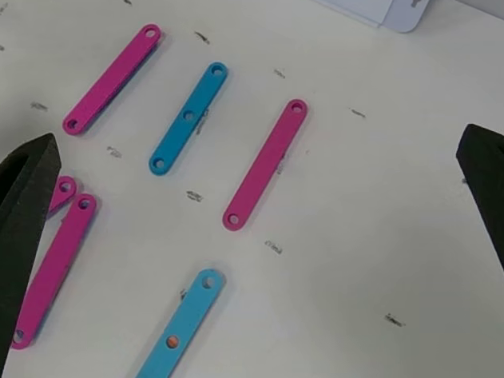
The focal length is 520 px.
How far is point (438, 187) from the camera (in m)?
0.42
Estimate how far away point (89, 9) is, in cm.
51.5
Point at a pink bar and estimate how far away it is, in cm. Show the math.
Location: (295, 113)
Edge pixels: (228, 229), (303, 100)
Size in the image = sqrt((303 - 228)^2 + (229 - 100)^2) = 149 px
Actual size: about 12.9 cm
Depth = focal length * actual size / size in the image = 520 * 12.9 / 149 = 45.0 cm
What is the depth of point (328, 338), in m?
0.38
